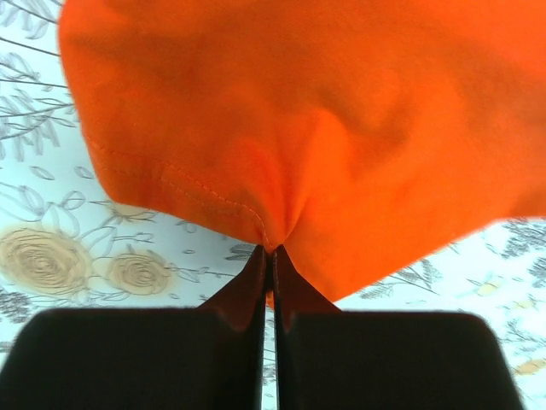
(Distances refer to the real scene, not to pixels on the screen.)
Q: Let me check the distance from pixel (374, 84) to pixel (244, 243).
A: Pixel (374, 84) and pixel (244, 243) are 8.3 centimetres apart.
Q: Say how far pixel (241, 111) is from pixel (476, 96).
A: A straight line from pixel (241, 111) to pixel (476, 96) would be 8.5 centimetres long.
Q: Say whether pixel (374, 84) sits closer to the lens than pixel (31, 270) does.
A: Yes
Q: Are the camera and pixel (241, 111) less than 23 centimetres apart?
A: Yes
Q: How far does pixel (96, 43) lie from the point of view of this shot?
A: From where the picture was taken, pixel (96, 43) is about 10.4 centimetres away.
